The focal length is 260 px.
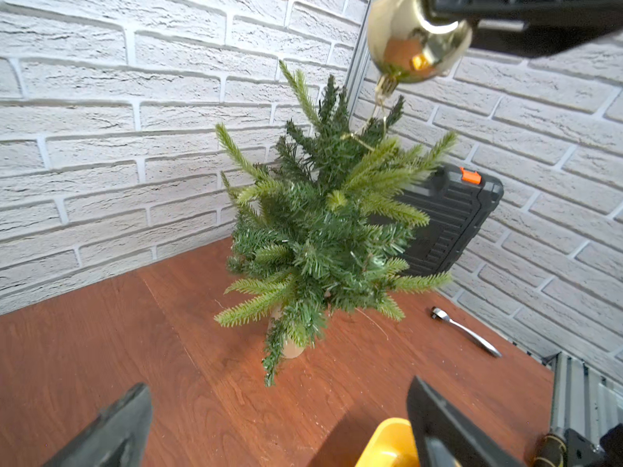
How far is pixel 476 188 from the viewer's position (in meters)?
0.600

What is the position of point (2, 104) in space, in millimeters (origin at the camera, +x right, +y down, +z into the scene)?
(-392, -154, 290)

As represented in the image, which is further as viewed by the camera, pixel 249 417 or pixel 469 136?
pixel 469 136

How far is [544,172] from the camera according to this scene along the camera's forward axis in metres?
0.637

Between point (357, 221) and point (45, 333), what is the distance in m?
0.500

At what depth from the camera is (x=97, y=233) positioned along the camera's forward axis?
0.441 meters

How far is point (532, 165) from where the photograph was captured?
2.119ft

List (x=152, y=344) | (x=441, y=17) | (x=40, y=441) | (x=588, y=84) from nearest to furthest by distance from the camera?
(x=441, y=17) < (x=40, y=441) < (x=152, y=344) < (x=588, y=84)

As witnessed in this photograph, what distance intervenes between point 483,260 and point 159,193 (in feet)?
2.673

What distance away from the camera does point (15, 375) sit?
1.021ft

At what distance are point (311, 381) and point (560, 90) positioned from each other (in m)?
0.712

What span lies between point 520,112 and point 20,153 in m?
0.914

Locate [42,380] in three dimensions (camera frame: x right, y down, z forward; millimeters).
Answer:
(-375, 192, 317)

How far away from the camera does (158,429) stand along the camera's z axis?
1.050 ft

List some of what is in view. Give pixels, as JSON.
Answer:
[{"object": "mirror-like gold bauble", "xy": [414, 43]}]

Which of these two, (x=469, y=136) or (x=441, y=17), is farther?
(x=469, y=136)

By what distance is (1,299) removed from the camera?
14.36 inches

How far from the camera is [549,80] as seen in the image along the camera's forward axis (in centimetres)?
59.3
